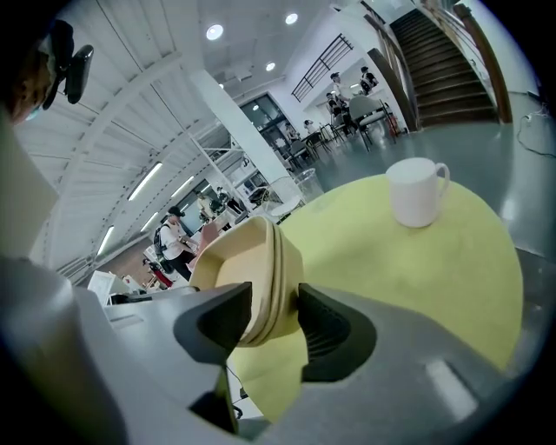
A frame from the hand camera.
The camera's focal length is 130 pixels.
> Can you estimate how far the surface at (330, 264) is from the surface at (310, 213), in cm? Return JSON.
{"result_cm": 24}
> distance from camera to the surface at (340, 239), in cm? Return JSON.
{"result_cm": 27}
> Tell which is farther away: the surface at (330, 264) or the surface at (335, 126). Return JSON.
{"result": "surface at (335, 126)"}
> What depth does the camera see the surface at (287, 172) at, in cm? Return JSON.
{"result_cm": 164}
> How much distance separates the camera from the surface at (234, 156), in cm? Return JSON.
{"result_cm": 205}
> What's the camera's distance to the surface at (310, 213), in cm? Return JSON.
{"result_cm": 45}
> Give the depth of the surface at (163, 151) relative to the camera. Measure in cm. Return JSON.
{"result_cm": 230}
